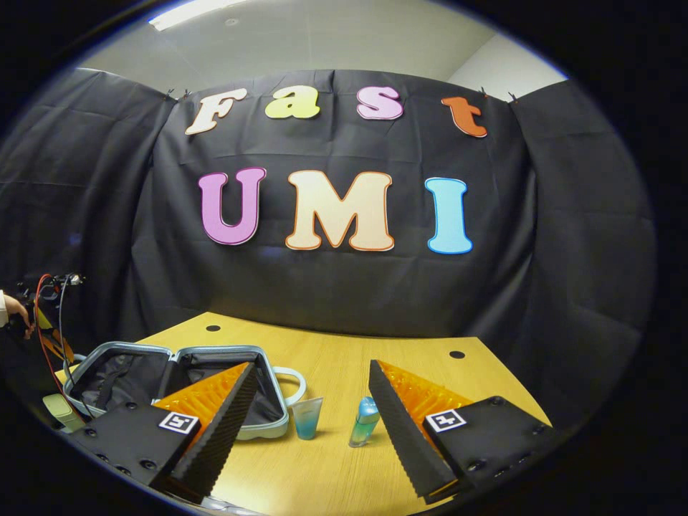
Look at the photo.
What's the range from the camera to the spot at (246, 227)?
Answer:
Approx. 0.755 m
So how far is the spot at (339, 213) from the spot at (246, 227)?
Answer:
Approx. 0.332 m
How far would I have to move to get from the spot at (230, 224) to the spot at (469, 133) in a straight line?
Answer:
Approx. 1.124 m
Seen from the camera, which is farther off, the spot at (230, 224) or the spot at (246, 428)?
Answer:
The spot at (230, 224)
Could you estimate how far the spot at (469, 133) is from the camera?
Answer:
Approx. 0.788 m
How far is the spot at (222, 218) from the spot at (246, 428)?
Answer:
Approx. 0.774 m
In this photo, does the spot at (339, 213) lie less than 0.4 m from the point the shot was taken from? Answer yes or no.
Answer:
No
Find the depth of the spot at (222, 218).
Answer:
Approx. 0.764 m
